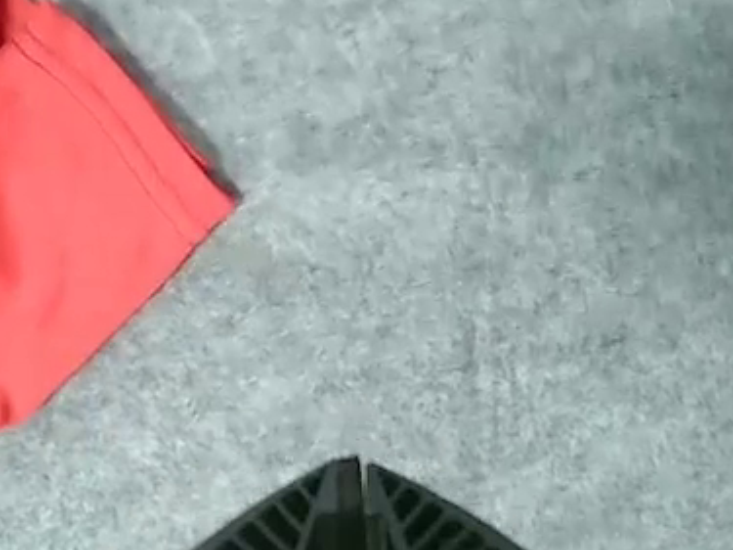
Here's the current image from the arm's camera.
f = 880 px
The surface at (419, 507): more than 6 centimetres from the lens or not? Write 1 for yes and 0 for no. 1
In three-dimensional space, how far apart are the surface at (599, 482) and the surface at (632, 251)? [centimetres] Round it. Around 7 centimetres, point to point.
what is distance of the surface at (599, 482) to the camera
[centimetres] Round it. Its depth is about 26 centimetres.
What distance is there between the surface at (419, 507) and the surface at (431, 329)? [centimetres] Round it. Best guess: 16 centimetres.
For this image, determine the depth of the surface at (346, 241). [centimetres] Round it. Around 28 centimetres.
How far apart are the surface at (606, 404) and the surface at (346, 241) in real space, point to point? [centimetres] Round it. Around 10 centimetres.
